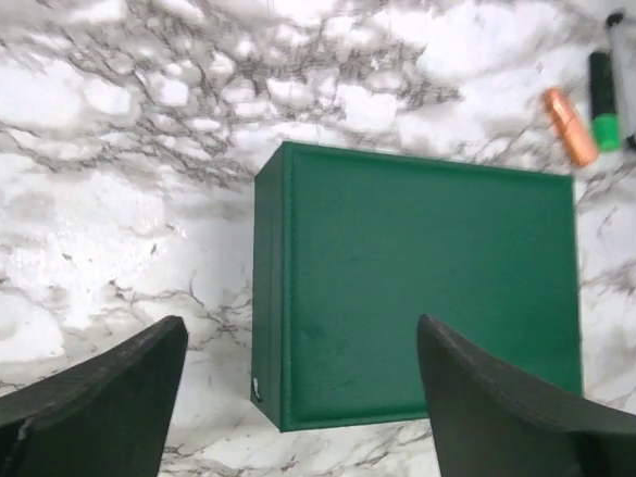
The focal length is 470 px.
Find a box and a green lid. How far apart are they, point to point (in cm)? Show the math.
Box: pixel (400, 238), depth ≈ 29.9 cm
Green lid: pixel (605, 125), depth ≈ 47.5 cm
Difference in the image plane ≈ 26.9 cm
Depth difference = 47.5 - 29.9 = 17.6 cm
Distance = √(difference in the image plane² + depth difference²) = √(26.9² + 17.6²) = 32.1 cm
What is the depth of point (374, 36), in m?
0.407
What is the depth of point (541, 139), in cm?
46.2
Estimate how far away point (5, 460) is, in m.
0.063
